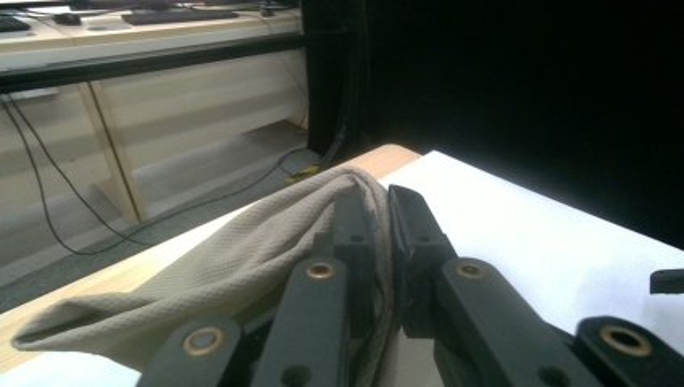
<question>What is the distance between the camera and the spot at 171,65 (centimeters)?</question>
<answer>I'd estimate 95.7 cm.</answer>
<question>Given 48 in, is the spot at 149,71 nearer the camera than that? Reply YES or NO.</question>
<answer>YES.</answer>
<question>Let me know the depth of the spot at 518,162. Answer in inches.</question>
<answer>Looks like 41.7 in.</answer>
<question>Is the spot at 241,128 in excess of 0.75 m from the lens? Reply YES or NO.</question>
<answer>YES.</answer>
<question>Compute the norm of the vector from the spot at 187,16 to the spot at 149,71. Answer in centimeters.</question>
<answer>I get 64.9 cm.</answer>
